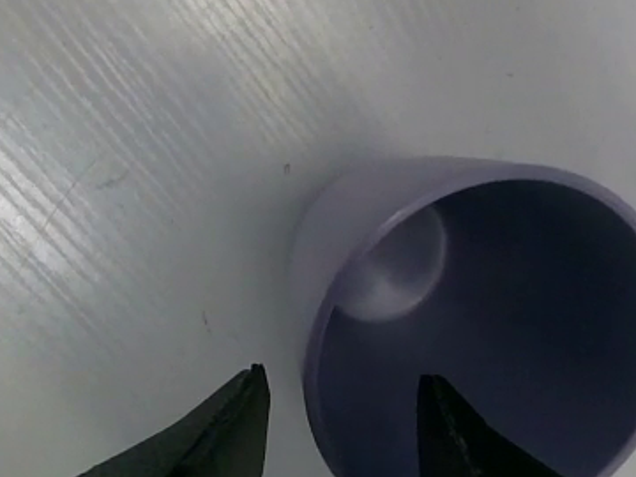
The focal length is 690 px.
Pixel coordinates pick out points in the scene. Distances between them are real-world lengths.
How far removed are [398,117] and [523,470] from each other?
0.503 feet

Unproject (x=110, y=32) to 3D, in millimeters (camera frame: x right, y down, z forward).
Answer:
(-59, -58, 207)

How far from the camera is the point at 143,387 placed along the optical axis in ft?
0.754

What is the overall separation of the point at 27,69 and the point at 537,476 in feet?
0.592

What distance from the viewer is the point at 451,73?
22.4 cm

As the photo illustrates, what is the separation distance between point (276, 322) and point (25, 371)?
3.18 inches

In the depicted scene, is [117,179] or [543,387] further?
[117,179]

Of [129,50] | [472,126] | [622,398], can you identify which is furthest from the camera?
[472,126]

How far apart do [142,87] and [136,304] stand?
0.218ft

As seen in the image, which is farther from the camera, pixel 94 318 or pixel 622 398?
pixel 94 318

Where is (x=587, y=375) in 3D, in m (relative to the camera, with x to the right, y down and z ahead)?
(0.063, 0.032, 0.154)

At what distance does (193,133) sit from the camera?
0.216 meters

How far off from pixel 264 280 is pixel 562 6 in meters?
0.132

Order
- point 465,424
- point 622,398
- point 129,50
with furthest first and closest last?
point 129,50 → point 622,398 → point 465,424

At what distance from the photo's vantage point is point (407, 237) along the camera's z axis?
9.10 inches

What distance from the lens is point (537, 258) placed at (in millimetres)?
174

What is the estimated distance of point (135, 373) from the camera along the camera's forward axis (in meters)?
0.228

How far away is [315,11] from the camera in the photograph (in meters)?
0.215

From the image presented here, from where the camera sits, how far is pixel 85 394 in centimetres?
22.7

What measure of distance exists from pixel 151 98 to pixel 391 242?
0.087m

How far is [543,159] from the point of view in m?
0.235

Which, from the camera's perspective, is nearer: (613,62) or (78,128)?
(78,128)

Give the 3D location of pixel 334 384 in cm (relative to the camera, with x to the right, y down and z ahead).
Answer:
(0.4, 3.8, 17.6)
